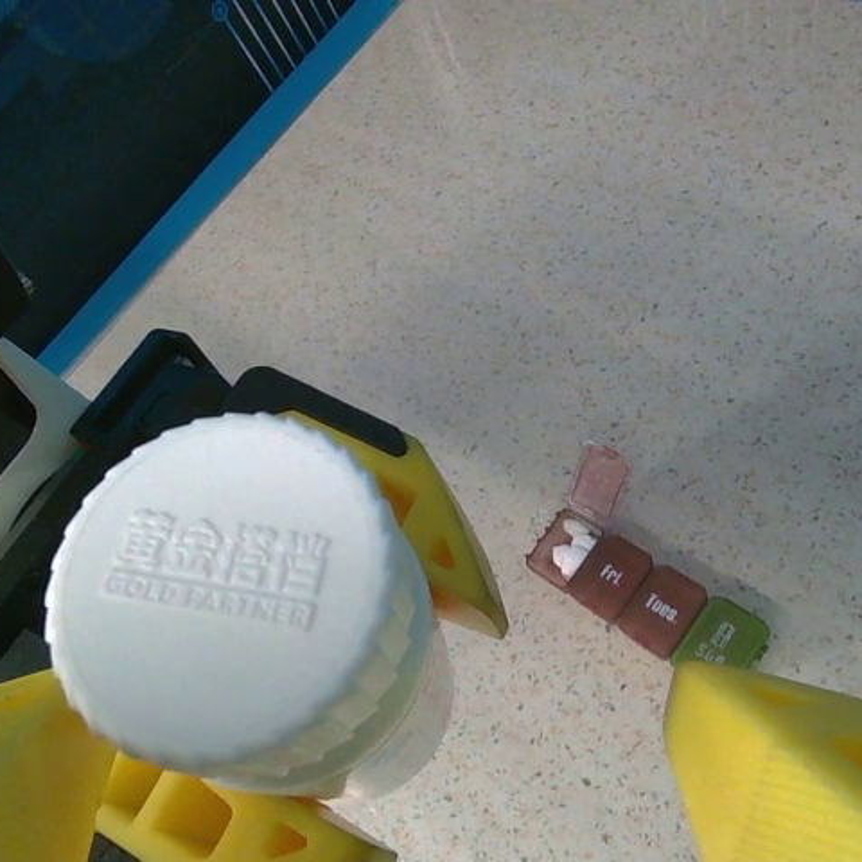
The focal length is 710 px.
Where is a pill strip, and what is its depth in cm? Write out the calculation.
Location: (645, 602)
Edges: (542, 539), (754, 664)
Size in pixels = sqrt((754 - 542)^2 + (664 - 539)^2) = 246 px
Real size: about 11.3 cm
Depth = focal length * real size / size in pixels = 710 * 11.3 / 246 = 32.6 cm
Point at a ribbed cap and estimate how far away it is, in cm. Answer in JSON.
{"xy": [243, 602], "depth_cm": 7.6}
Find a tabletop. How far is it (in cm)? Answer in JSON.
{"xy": [807, 270], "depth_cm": 40.2}
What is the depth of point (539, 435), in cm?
42.8
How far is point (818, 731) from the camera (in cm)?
7.0
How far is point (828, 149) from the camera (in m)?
0.432
